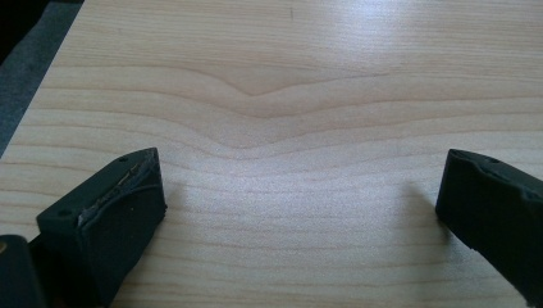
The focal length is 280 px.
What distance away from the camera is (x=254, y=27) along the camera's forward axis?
131mm

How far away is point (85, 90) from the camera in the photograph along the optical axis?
0.383 ft

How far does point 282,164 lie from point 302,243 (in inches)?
1.11

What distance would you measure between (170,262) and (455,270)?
90 millimetres

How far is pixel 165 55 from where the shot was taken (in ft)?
0.409

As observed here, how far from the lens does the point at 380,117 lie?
0.110 meters

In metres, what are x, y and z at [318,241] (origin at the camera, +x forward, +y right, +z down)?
(0.091, 0.015, 0.029)

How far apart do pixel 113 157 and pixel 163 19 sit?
7.3 centimetres

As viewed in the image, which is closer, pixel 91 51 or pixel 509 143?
pixel 509 143

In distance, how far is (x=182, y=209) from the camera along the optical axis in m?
0.096

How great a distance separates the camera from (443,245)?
0.294 feet

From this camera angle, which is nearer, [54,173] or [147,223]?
[147,223]

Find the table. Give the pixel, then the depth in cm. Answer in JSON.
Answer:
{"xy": [288, 77], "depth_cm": 11.9}

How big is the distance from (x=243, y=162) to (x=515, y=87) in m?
0.118

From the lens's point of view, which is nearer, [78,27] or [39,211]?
[39,211]

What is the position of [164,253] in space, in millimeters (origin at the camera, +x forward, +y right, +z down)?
(89, -35, 32)

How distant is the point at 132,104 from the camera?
0.114 metres

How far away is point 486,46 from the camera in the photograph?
126 millimetres
